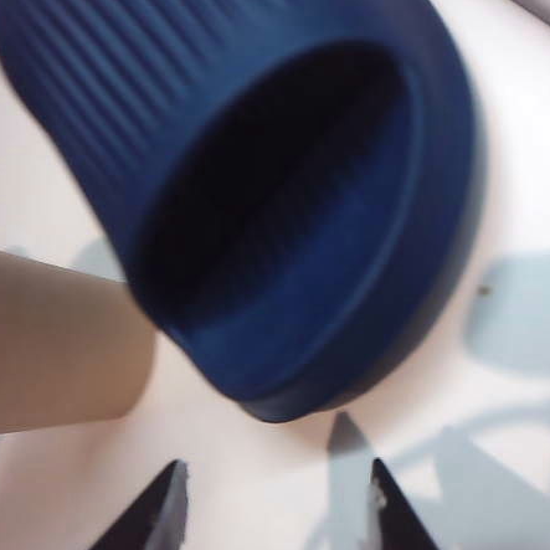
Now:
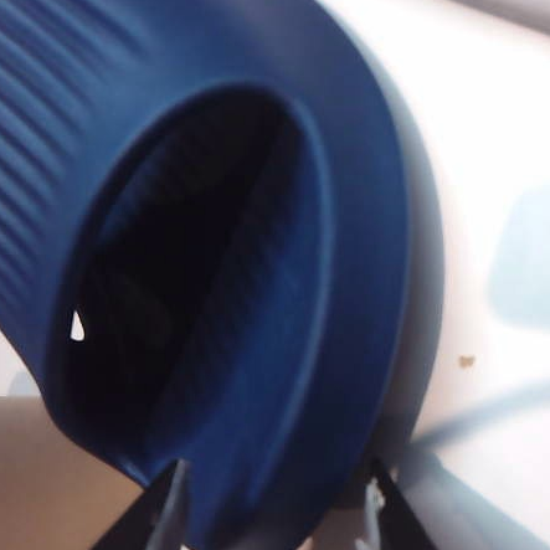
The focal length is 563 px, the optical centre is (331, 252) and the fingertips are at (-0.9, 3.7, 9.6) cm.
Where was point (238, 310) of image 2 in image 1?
[297, 222]
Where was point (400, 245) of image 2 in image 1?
[463, 195]
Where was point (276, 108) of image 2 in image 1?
[385, 65]
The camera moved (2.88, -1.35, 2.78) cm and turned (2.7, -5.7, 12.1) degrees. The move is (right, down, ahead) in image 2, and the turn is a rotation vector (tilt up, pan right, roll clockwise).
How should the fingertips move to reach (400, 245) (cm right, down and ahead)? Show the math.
Same point in image 1: (463, 195)
Lens distortion: small
Without the rotation = (463, 195) rotated by (-2.7, 5.7, -12.1) degrees = (510, 187)
Parallax in x = 510 − 400 = 110 px
Pixels from centre = 510 − 331 = 179 px
Depth = (focal length × move right − pixels from centre × move ahead) ÷ parallax = (563 × 2.88 − 179 × 2.78) ÷ 110 = (1621.44 − 497.62) ÷ 110 = 1123.82 ÷ 110 = 10.2 cm
Right of the camera = (x − centre x) × depth ÷ focal length = (400 − 331) × 10.2 ÷ 563 = 1.3 cm
Down from the camera = (y − centre y) × depth ÷ focal length = (245 − 252) × 10.2 ÷ 563 = -0.1 cm
Offset = (right, down, depth) − fingertips = (1.3, -0.1, 10.2) − (-0.9, 3.7, 9.6) = (2.2, -3.8, 0.6) cm
Between the fingers? no
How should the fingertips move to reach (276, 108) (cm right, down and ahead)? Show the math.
Same point in image 1: (385, 65)
Lens distortion: small
Without the rotation = (385, 65) rotated by (-2.7, 5.7, -12.1) degrees = (403, 79)
Parallax in x = 403 − 276 = 127 px
Pixels from centre = 403 − 331 = 72 px
Depth = (focal length × move right − pixels from centre × move ahead) ÷ parallax = (563 × 2.88 − 72 × 2.78) ÷ 127 = (1621.44 − 200.16) ÷ 127 = 1421.28 ÷ 127 = 11.2 cm
Right of the camera = (x − centre x) × depth ÷ focal length = (276 − 331) × 11.2 ÷ 563 = -1.1 cm
Down from the camera = (y − centre y) × depth ÷ focal length = (108 − 252) × 11.2 ÷ 563 = -2.9 cm
Offset = (right, down, depth) − fingertips = (-1.1, -2.9, 11.2) − (-0.9, 3.7, 9.6) = (-0.2, -6.6, 1.6) cm
Between the fingers? no
